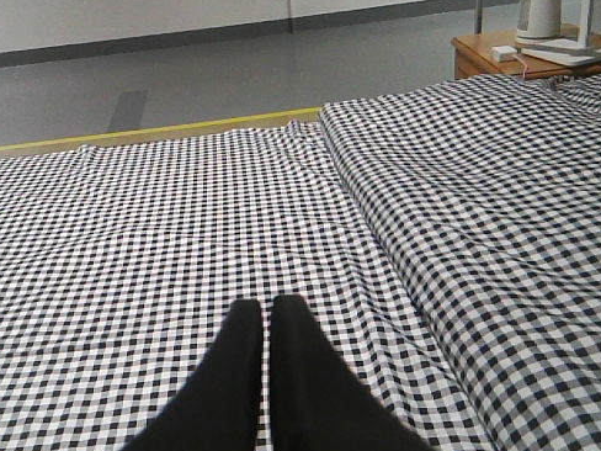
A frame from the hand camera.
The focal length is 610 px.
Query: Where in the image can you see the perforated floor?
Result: Not in frame.
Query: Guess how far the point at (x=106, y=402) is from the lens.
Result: About 71.8 centimeters.
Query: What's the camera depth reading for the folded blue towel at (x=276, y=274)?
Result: Not found.
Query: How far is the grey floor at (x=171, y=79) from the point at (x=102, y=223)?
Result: About 276.3 centimeters.
